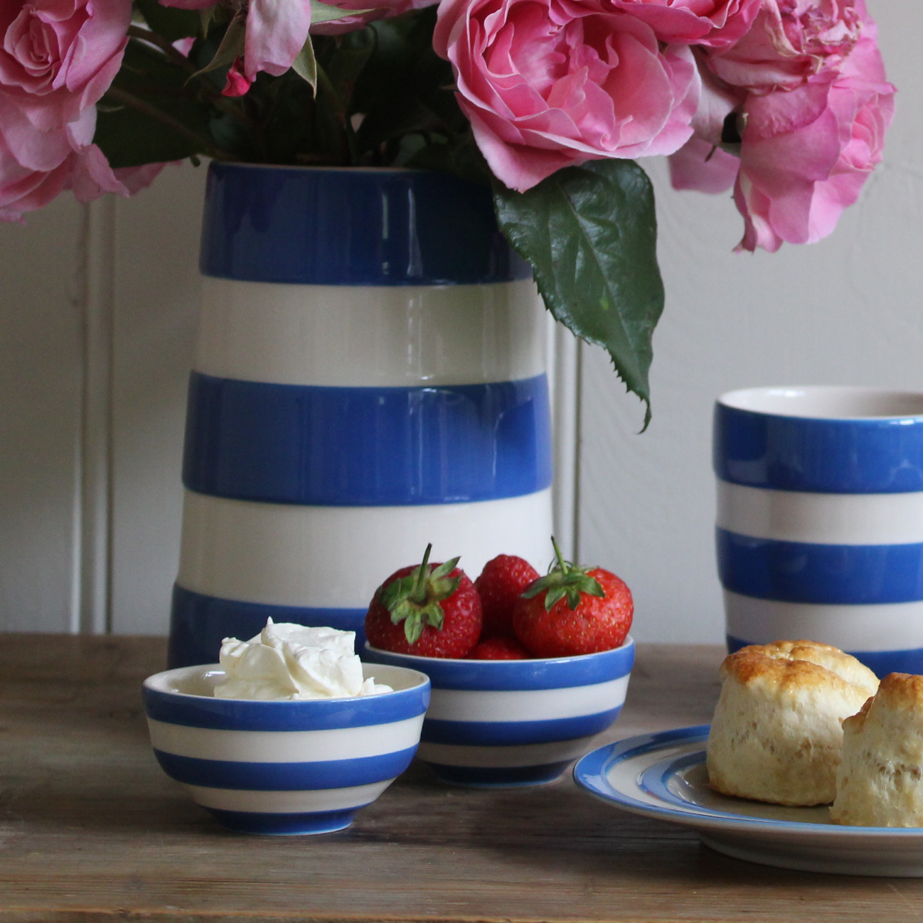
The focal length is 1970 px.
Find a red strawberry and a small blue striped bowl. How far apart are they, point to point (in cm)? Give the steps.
Red strawberry: pixel (573, 612), depth: about 69.0 cm
Small blue striped bowl: pixel (284, 749), depth: about 63.2 cm
Difference in the image plane: about 10.4 cm
Depth difference = 69.0 - 63.2 = 5.8 cm
Total distance = sqrt(difference in the image plane^2 + depth difference^2) = sqrt(10.4^2 + 5.8^2) = 11.9 cm
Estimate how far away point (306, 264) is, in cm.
75.3
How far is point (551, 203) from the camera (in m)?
0.738
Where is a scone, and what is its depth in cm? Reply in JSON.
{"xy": [784, 720], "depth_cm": 65.1}
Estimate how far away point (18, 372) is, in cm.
99.1
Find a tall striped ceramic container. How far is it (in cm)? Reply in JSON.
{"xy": [353, 396], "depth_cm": 75.6}
